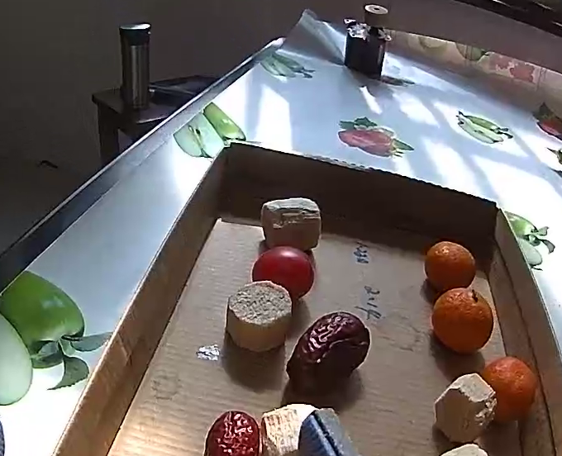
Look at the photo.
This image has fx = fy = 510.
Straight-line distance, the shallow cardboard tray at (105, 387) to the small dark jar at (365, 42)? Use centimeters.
61.4
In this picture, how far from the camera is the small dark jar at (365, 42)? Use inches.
26.3
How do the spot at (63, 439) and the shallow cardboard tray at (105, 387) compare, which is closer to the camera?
spot at (63, 439)
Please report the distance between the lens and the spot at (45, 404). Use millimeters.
193
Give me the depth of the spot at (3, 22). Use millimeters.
1487
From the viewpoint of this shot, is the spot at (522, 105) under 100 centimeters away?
yes
